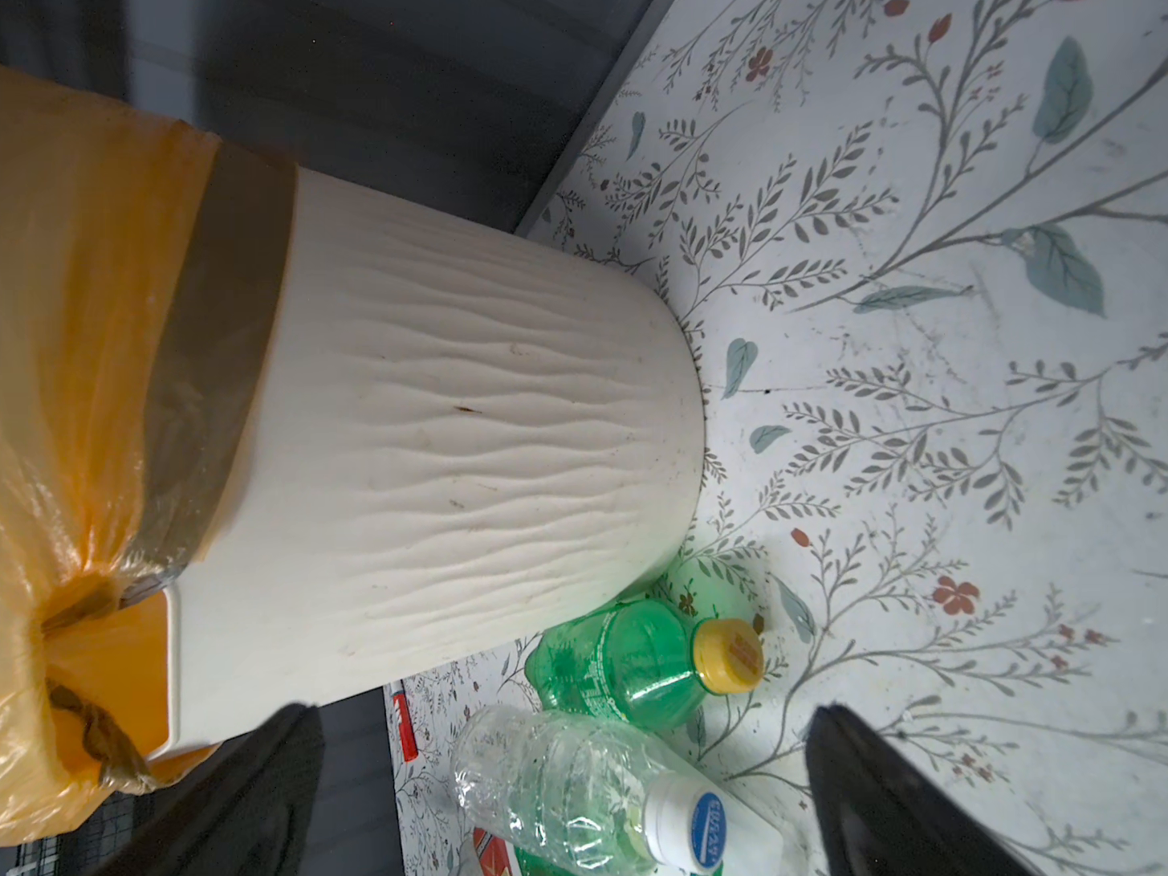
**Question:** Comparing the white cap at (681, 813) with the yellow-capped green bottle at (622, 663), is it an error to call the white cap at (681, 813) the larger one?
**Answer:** yes

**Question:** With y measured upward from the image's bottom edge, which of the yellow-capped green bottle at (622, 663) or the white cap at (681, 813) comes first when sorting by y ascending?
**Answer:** the white cap

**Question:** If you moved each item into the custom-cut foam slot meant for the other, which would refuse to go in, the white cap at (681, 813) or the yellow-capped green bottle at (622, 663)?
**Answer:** the yellow-capped green bottle

